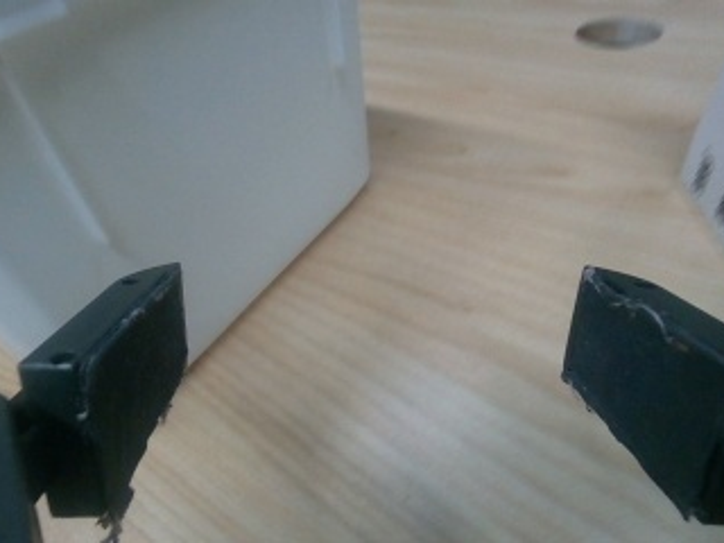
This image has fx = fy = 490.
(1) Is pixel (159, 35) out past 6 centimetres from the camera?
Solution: Yes
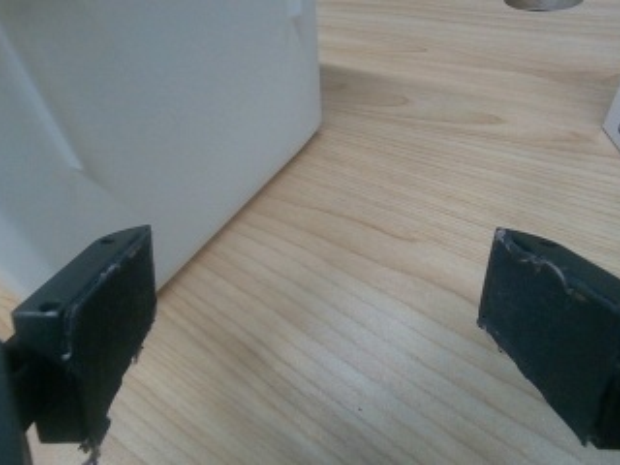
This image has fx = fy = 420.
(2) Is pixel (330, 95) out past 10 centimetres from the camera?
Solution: Yes
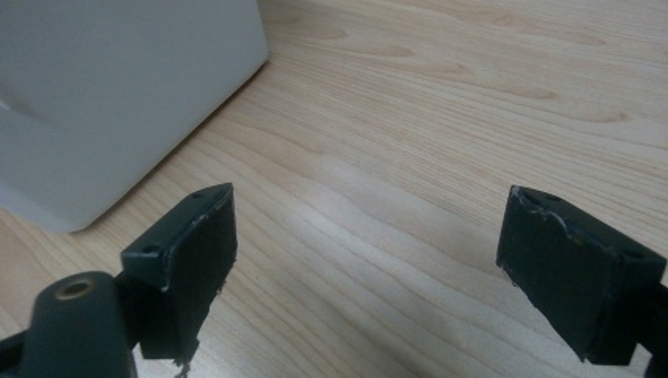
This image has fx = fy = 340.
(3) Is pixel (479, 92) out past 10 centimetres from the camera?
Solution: Yes
